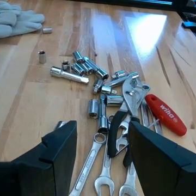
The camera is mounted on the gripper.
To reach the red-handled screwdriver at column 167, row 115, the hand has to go right.
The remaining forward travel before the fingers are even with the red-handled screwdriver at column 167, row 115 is 6 in.
